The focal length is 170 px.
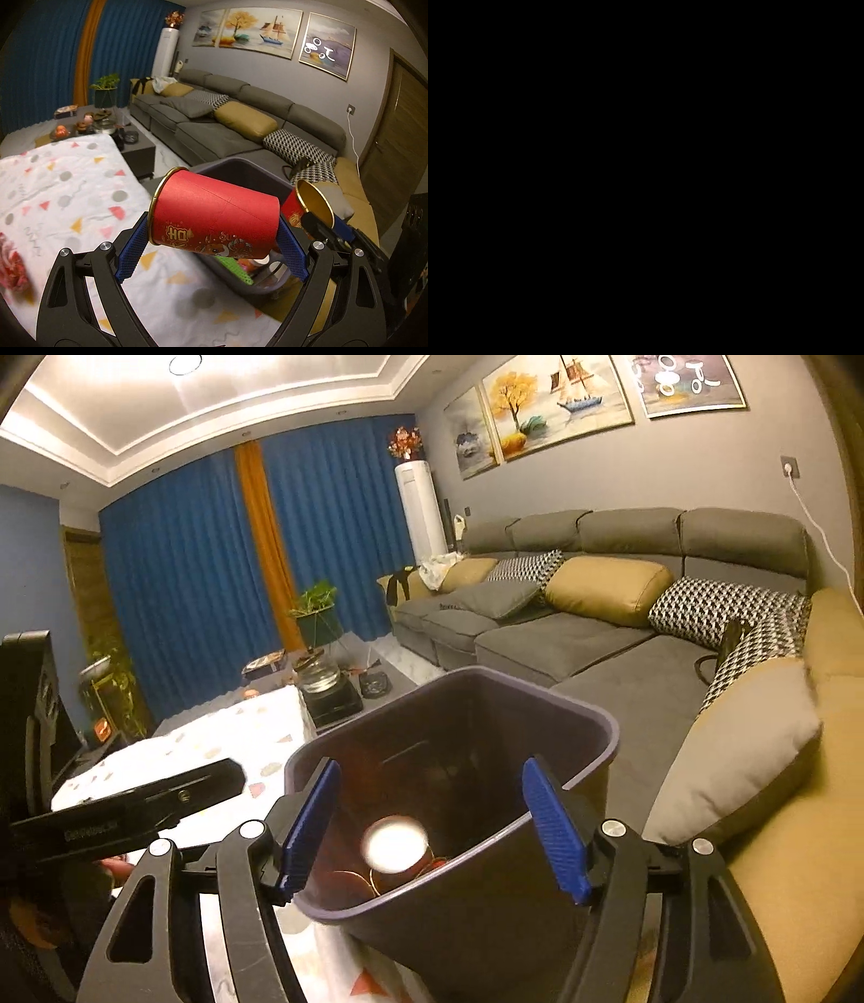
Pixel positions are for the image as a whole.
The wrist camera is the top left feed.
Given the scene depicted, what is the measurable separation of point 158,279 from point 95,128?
2.759 feet

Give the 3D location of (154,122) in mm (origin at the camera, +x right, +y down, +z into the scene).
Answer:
(-671, -560, 1782)

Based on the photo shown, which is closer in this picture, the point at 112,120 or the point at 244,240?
the point at 244,240

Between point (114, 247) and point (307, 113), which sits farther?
point (307, 113)

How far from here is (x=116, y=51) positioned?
195.3 cm

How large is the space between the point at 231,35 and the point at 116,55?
6.618ft

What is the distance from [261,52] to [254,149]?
1.390 m

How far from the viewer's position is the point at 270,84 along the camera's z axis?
5.583 ft

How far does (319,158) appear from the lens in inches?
42.81

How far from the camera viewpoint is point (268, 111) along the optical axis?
1.632m

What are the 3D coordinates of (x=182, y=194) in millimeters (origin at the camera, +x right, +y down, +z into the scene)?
(-19, 16, 103)

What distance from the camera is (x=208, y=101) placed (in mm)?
1786

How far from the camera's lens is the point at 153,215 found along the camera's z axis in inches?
3.83

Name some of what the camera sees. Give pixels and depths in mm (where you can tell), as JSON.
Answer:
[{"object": "red paper cup", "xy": [214, 216], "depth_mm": 99}, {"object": "blurred red wrapper", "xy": [12, 269]}, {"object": "patterned cloth", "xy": [67, 187]}]

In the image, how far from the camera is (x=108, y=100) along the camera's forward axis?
3.052 feet

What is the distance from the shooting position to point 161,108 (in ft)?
5.611

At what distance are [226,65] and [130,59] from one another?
183.5 cm

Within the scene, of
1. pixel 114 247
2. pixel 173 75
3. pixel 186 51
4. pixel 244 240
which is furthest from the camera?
pixel 173 75
